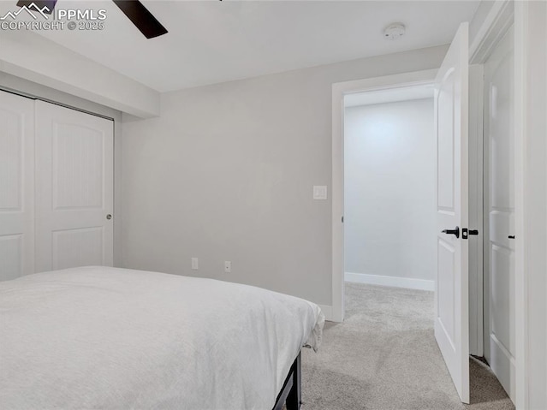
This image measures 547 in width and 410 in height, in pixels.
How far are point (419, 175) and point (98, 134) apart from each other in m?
3.88

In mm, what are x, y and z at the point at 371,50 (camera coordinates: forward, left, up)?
(2479, -817, 1289)

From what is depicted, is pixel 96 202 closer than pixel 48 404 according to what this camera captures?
No

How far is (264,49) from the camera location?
8.08 ft

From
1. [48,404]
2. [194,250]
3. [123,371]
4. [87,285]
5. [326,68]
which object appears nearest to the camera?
[48,404]

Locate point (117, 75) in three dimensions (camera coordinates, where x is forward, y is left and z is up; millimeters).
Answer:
(2928, 1540, 1278)

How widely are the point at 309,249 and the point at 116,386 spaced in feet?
7.41

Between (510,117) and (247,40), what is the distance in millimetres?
1851

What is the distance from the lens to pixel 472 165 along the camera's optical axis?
2033 mm

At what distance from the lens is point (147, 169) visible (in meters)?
3.48

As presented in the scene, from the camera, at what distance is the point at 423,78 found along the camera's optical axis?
2402 millimetres

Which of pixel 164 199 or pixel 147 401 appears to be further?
pixel 164 199

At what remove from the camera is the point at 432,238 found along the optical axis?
3719 millimetres

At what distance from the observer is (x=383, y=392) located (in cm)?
165

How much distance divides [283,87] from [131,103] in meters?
1.59

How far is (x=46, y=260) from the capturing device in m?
2.80

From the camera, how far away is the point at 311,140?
9.14ft

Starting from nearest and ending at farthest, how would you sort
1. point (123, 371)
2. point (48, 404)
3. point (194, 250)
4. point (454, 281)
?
point (48, 404) → point (123, 371) → point (454, 281) → point (194, 250)

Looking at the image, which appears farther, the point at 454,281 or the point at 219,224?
the point at 219,224

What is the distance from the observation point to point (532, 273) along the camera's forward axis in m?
1.21

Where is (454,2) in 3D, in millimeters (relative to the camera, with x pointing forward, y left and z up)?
(1876, -1149, 1284)

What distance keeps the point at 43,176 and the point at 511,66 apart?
3.67 metres

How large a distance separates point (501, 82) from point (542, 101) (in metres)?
0.70
